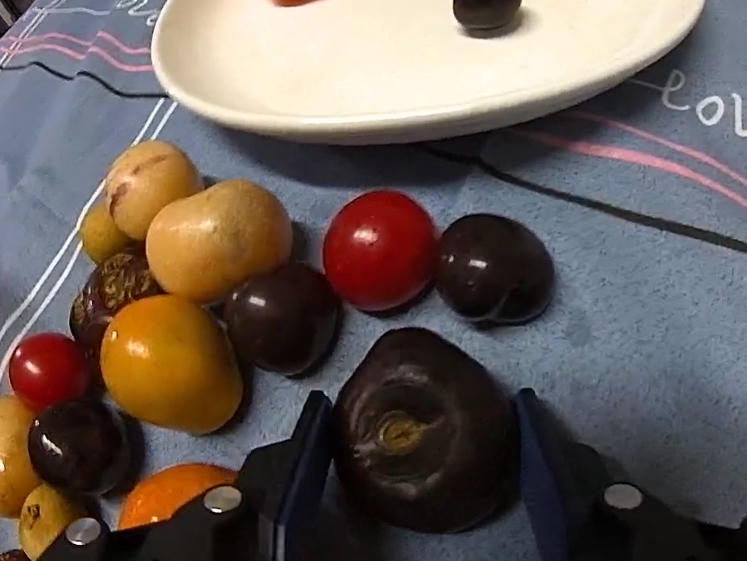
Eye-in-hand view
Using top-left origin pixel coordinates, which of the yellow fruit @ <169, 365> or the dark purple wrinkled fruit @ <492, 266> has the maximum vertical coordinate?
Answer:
the yellow fruit
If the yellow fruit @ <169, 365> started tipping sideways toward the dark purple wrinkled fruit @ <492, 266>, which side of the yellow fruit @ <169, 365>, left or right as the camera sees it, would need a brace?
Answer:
right
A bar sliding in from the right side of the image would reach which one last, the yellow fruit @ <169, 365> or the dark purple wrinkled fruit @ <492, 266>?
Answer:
the yellow fruit
